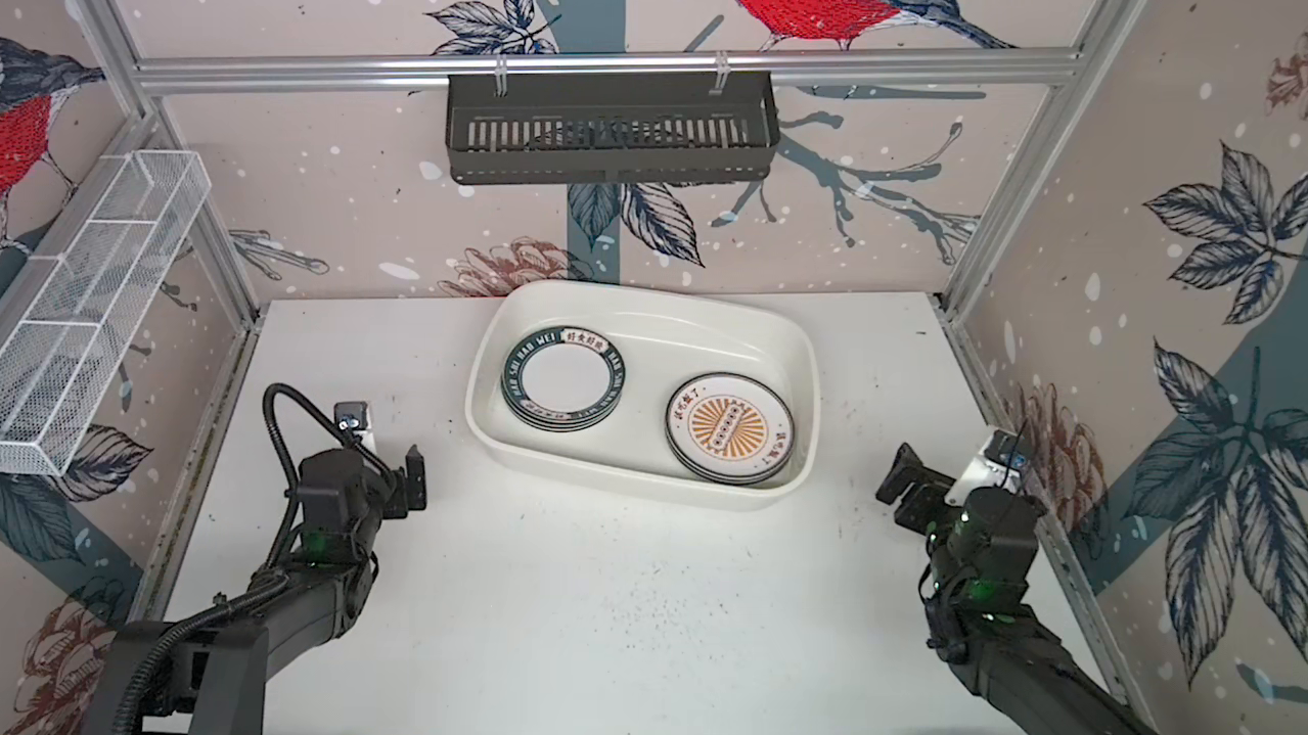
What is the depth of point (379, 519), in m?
0.802
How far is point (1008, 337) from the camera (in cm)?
112.7
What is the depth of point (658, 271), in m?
1.236
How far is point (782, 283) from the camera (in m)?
1.259
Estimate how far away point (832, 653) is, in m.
0.884
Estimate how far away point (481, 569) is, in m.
0.933
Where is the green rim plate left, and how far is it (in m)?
(565, 377), 1.106 m
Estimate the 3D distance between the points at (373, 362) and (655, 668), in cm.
61.9
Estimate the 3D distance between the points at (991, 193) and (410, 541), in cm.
98.1
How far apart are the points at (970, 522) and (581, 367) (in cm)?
58.2
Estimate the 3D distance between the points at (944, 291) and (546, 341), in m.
0.685
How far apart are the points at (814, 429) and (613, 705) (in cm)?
42.4
